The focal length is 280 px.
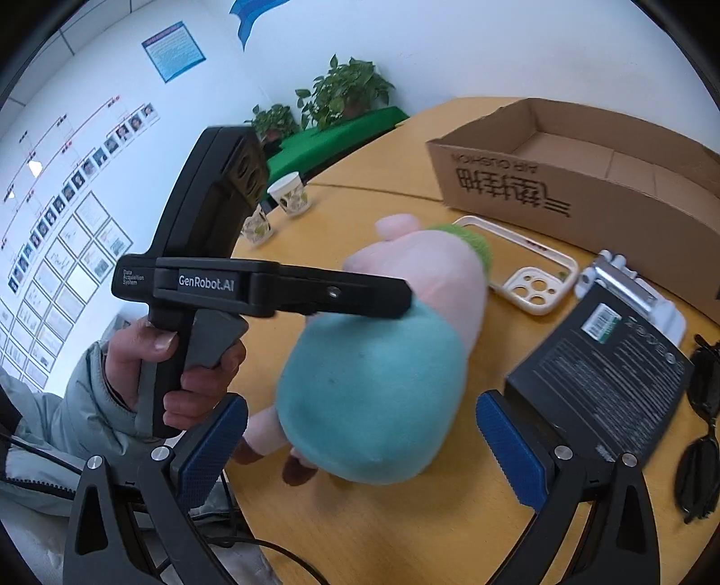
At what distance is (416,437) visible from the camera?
115 millimetres

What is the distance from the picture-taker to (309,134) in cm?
141.0

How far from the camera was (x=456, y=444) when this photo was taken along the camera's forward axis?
169 millimetres

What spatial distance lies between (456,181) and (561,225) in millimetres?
138

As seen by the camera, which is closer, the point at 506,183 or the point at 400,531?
the point at 400,531

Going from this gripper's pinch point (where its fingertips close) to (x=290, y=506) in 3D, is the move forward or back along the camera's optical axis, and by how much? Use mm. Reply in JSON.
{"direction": "forward", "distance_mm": 52}

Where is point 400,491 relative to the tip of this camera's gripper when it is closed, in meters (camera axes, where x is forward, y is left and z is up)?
(0.033, -0.027, -0.091)

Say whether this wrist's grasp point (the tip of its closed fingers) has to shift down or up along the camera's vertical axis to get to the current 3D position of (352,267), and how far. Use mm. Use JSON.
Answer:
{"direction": "up", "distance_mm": 65}

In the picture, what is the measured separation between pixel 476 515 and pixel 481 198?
1.041 feet

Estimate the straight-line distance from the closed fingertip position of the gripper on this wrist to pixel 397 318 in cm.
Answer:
3.6

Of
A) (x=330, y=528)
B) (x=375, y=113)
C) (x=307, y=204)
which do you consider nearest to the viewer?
(x=330, y=528)

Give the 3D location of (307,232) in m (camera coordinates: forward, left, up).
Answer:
(0.472, 0.095, 0.137)

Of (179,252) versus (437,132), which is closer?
(179,252)

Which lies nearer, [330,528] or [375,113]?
[330,528]

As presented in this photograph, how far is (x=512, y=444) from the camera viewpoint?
0.250 ft

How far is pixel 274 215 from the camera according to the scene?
614mm

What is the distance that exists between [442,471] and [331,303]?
13.9 cm

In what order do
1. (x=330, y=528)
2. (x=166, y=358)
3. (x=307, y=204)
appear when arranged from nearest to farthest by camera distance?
(x=166, y=358), (x=330, y=528), (x=307, y=204)

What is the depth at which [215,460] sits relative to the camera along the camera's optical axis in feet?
0.251

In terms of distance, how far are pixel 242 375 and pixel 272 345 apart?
53 millimetres

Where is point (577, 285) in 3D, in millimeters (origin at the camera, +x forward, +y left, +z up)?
(194, -196, 22)

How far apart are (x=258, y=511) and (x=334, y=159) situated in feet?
3.995

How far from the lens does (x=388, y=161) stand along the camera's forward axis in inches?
21.70

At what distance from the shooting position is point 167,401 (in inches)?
5.29

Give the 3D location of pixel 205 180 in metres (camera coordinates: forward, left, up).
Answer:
(0.126, 0.088, 0.073)

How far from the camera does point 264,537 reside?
0.165 metres
